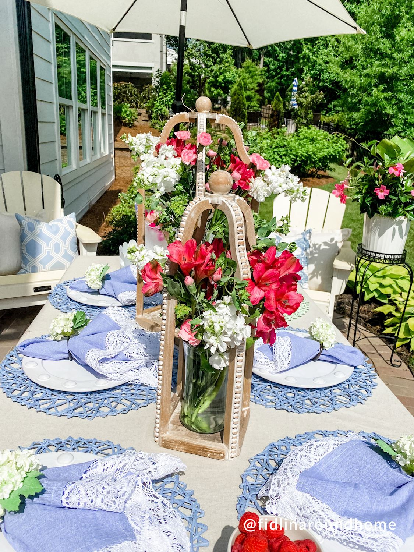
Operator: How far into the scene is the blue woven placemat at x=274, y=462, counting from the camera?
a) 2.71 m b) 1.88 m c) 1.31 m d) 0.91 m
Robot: c
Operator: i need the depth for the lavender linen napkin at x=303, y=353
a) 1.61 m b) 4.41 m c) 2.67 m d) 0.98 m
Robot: a
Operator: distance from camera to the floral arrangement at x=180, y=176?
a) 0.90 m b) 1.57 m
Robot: b
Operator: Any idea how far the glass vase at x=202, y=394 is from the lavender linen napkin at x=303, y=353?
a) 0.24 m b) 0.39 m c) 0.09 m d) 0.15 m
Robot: b
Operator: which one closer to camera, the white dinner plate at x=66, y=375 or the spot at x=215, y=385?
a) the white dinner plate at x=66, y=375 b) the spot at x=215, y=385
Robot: b
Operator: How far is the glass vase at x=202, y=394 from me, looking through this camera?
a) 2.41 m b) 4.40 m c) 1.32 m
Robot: c
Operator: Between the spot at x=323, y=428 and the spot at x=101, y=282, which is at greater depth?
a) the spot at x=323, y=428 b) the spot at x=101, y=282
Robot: b
